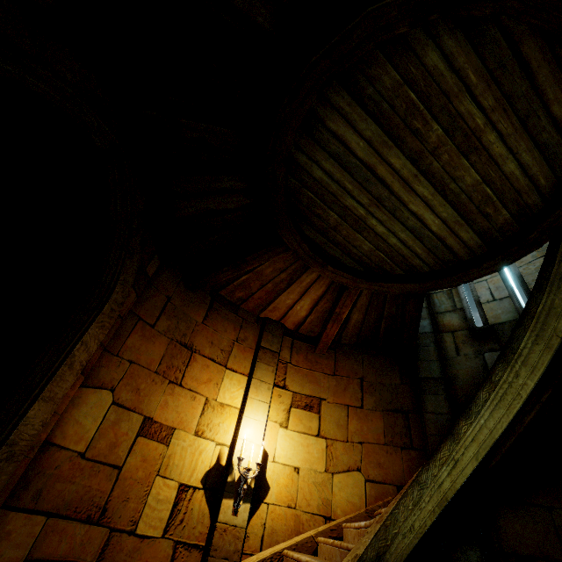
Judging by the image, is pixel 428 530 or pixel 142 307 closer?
pixel 428 530

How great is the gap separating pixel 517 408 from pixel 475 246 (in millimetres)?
2098

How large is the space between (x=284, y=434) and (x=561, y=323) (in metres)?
4.54

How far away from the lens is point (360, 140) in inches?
127

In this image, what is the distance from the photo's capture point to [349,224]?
4.06m

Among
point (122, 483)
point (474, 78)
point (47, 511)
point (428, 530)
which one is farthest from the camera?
point (122, 483)

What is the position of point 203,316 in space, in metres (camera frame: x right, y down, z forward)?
(-1.59, 0.73, 5.75)

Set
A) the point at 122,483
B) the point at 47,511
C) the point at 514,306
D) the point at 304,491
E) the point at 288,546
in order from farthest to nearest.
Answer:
the point at 514,306 → the point at 304,491 → the point at 288,546 → the point at 122,483 → the point at 47,511

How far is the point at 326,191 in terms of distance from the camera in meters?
3.75

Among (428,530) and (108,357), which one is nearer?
(428,530)

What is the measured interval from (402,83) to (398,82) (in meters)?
0.04

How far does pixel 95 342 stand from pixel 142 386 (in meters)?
1.10

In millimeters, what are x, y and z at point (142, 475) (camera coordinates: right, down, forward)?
(-1971, 2771, 4004)

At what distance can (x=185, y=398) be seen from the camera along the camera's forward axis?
15.9 feet

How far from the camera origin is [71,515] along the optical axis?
3.32 metres

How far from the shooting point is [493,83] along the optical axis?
2652mm

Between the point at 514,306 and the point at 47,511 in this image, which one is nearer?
the point at 47,511

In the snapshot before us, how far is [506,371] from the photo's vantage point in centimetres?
318

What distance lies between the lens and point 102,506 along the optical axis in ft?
11.7

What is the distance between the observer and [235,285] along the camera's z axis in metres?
5.98

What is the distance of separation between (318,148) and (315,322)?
4045 millimetres

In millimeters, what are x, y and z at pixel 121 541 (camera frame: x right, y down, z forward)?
(-2034, 3323, 3586)

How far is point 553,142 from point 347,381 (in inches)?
204
